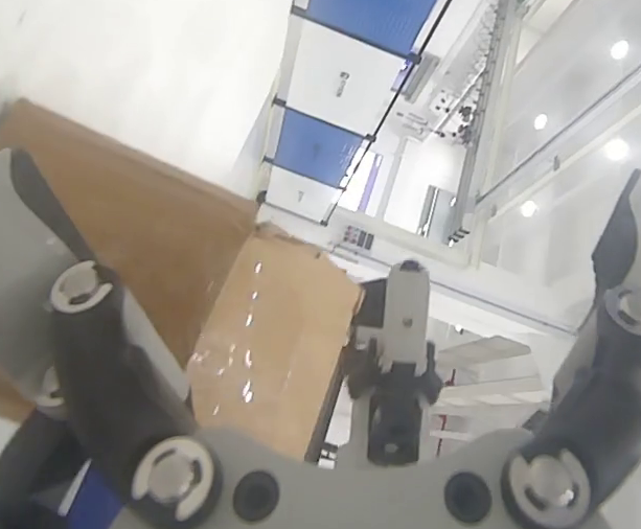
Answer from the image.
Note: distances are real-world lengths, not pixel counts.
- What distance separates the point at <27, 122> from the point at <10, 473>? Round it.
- Estimated: 0.10 metres.
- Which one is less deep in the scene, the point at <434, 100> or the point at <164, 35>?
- The point at <164, 35> is closest.
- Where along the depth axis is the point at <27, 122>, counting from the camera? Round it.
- Maybe 0.15 metres.
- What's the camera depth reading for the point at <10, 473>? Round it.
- Around 0.09 metres.
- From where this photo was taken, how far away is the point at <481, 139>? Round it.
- About 6.63 metres.
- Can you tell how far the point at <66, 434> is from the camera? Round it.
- About 0.09 metres from the camera.
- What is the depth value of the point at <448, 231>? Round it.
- About 6.90 metres.
